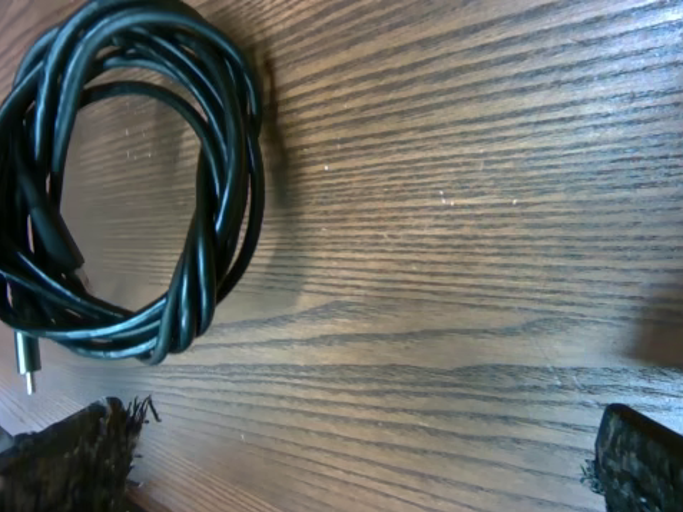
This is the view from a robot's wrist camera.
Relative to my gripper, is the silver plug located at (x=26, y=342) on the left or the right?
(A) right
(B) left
B
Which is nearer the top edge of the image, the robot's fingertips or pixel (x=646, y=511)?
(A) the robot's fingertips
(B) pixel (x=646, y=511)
A
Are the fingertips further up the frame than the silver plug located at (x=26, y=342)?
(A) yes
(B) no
B
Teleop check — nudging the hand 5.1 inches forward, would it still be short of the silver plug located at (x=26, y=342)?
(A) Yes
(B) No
B
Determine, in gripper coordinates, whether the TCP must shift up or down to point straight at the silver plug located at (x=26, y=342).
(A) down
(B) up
A
